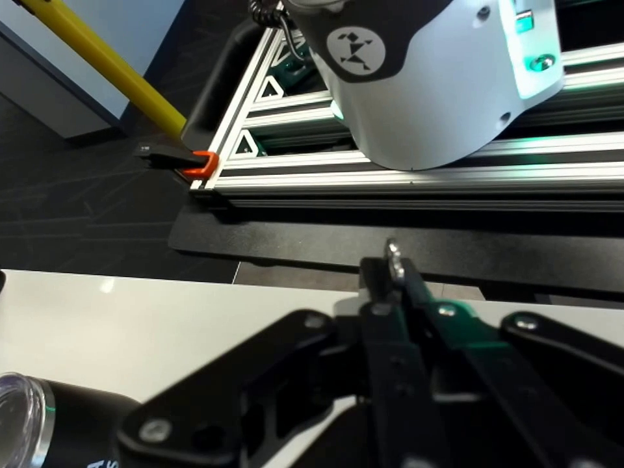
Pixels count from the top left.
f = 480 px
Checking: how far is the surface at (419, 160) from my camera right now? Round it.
around 14in

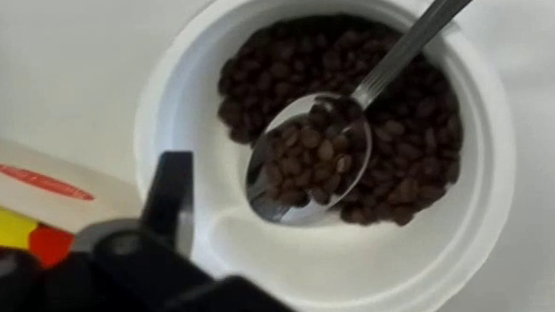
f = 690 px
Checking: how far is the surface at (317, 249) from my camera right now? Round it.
around 14in

